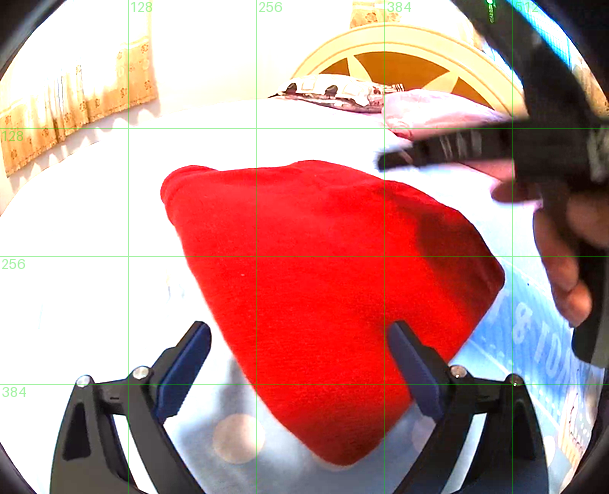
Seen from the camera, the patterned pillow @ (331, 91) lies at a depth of 78.1 centimeters.
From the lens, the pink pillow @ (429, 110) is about 44.5 centimeters away.
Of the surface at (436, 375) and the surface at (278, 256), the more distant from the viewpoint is the surface at (278, 256).
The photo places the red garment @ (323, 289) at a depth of 13.4 centimeters.
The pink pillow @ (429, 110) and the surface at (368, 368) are 64.5 centimeters apart.
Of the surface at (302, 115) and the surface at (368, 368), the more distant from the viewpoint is the surface at (302, 115).
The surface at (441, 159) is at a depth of 7.8 centimeters.
